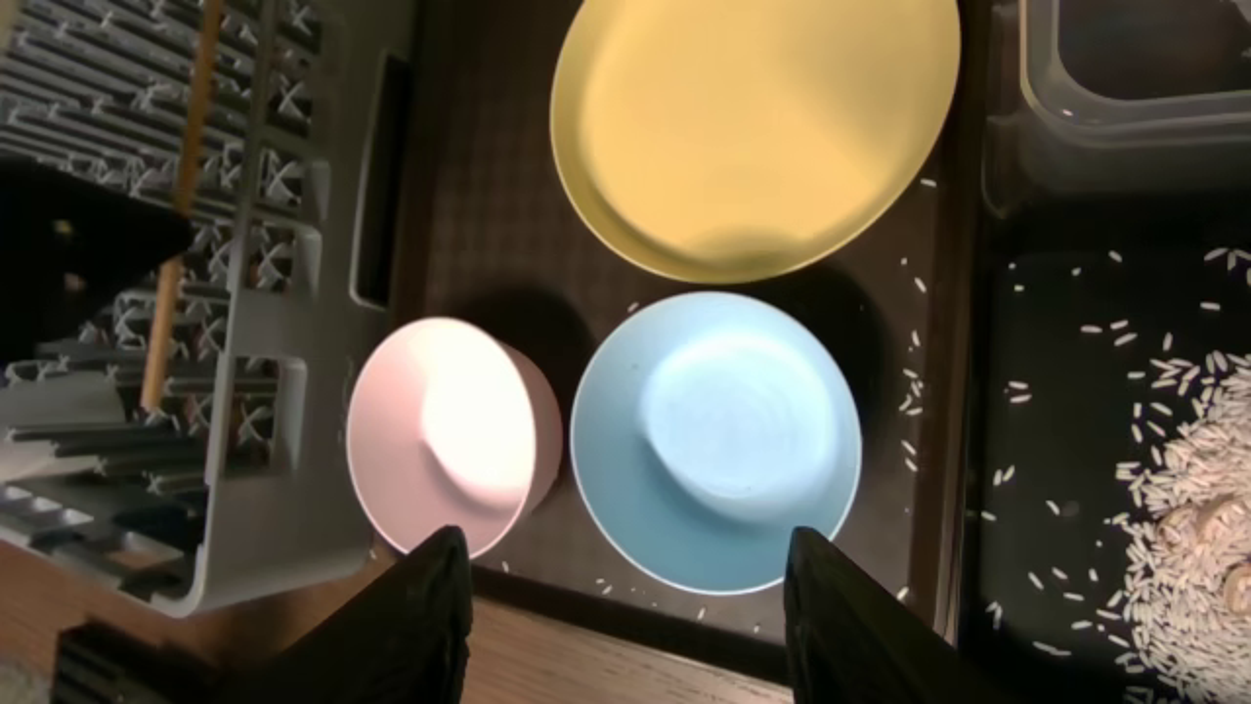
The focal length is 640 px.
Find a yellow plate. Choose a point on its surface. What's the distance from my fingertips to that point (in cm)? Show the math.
Where the fingertips would meet: pixel (618, 582), depth ≈ 9.5 cm
Yellow plate: pixel (749, 110), depth ≈ 29.8 cm
Ahead = object depth - fingertip depth = 29.8 - 9.5 = 20.3 cm
Right of the fingertips ≈ 6.1 cm
Down from the fingertips ≈ -14.7 cm
Distance = √(ahead² + right² + down²) = √(20.3² + 6.1² + (-14.7)²) = 25.8 cm
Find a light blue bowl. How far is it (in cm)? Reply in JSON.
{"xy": [714, 431], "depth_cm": 29.5}
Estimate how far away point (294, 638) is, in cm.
41.7
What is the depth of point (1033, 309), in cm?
24.7
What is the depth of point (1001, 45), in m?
0.250
